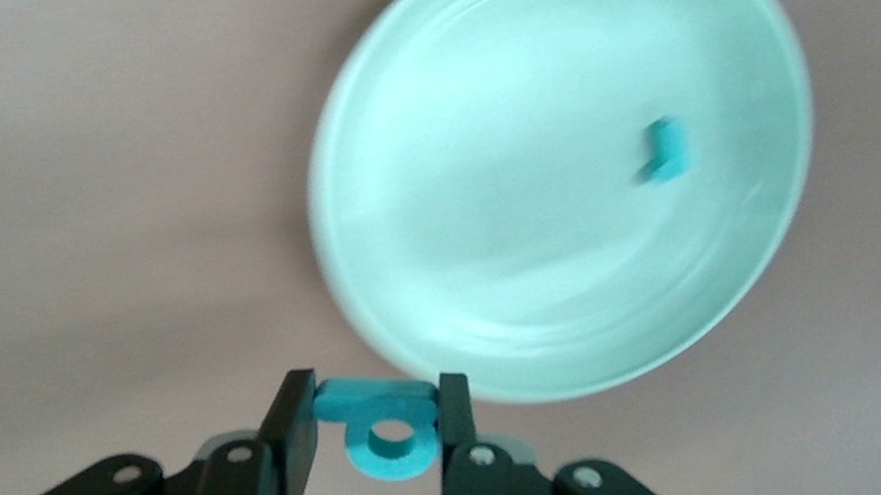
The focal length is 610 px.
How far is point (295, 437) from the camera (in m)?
0.13
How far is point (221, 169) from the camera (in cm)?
24.3
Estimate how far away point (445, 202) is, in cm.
25.5
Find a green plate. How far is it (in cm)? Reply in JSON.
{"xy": [557, 155], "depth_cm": 25.6}
